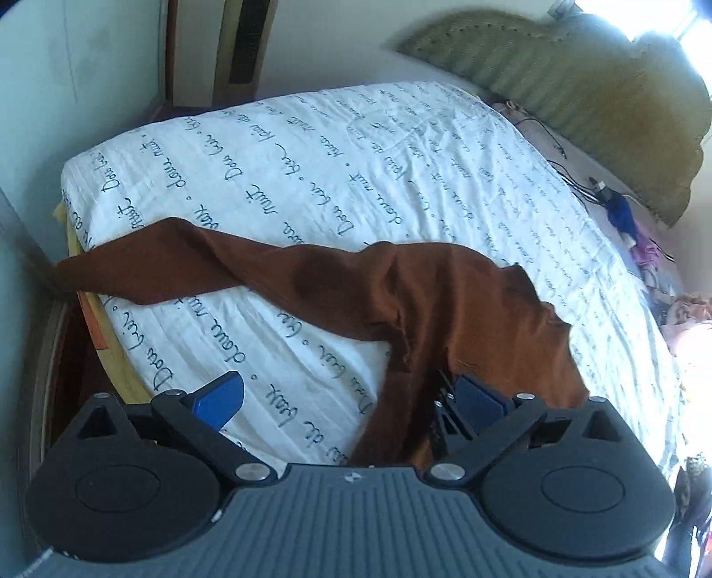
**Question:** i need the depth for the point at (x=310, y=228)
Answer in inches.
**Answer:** 15.0 in

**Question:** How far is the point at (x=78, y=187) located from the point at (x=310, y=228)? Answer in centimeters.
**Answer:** 30.2 cm

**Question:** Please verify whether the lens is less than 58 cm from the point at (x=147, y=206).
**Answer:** yes

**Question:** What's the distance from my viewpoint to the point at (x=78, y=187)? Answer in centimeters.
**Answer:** 28.2 cm

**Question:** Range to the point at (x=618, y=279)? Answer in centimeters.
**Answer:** 60.4 cm

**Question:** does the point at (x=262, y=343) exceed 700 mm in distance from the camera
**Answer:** no

